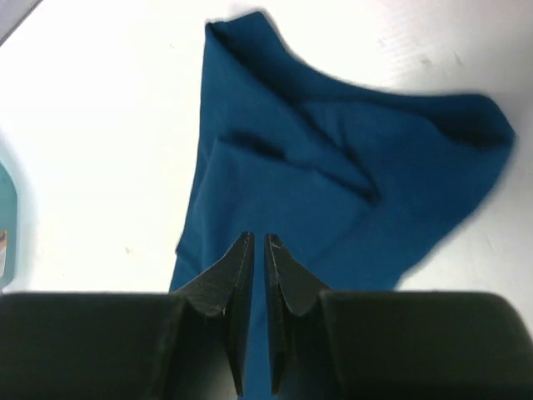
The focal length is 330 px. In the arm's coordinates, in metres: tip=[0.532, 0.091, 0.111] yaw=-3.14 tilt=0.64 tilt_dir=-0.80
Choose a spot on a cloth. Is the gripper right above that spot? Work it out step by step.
Cloth: pixel (361, 175)
Where the gripper would land: (326, 174)
Gap right in the picture ≈ 0.024 m
Gap up in the picture ≈ 0.003 m
Picture right, in the arm's axes = (cos(yaw), sin(yaw)) = (cos(-3.14), sin(-3.14)) = (-1.000, -0.002)
Picture up, in the arm's axes = (-sin(yaw), cos(yaw)) = (0.002, -1.000)
Move = gap right × picture right + gap up × picture up = 0.024 × (-1.000, -0.002) + 0.003 × (0.002, -1.000) = (-0.024, -0.003) m
Target = tip + move = (0.532, 0.091) + (-0.024, -0.003) = (0.508, 0.088) m
Distance to move = √((-0.024)² + (-0.003)²) = 0.024 m
Lined up (within 0.02 m)? 0.024 ≥ 0.02, so no
